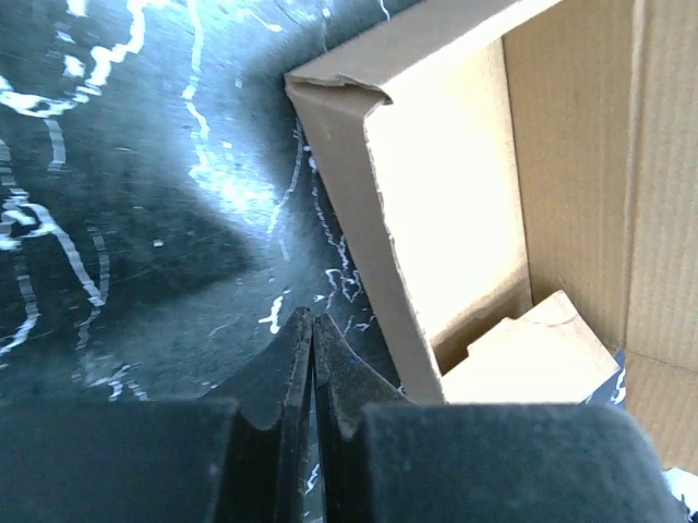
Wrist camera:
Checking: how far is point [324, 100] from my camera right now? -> Depth: 126 mm.
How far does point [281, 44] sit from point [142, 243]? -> Approximately 75 mm.
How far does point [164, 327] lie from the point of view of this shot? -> 159 mm or so.
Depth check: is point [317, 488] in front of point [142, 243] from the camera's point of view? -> Nope
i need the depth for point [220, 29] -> Maybe 132 mm.
